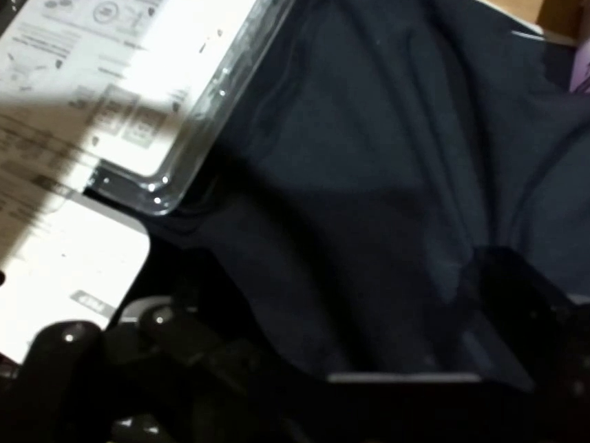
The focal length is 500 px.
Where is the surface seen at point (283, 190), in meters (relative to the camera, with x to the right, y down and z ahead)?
(-0.004, -0.011, 0.179)

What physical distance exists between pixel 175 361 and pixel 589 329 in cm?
8.9

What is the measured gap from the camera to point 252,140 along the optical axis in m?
0.18

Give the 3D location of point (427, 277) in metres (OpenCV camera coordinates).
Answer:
(0.043, 0.018, 0.170)

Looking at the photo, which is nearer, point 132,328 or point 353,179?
point 132,328

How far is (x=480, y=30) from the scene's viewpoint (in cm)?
19.7

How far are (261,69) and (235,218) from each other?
5.8 cm

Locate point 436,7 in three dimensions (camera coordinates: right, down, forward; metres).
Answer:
(0.054, -0.083, 0.199)

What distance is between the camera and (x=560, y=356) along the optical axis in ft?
0.33

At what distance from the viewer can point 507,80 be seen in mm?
190

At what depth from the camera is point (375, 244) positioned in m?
0.17

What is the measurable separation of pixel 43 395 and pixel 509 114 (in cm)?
17.0

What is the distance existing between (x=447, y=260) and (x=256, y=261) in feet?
0.21

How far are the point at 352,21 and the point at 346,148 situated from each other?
0.175 feet

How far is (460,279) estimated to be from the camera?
0.17 meters

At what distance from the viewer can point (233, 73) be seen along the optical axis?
0.543 feet

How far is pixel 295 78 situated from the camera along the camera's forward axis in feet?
0.64

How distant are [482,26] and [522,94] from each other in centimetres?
3.2

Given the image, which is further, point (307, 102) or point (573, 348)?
point (307, 102)

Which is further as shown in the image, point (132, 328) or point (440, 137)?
point (440, 137)

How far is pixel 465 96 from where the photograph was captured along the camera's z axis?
0.19 meters
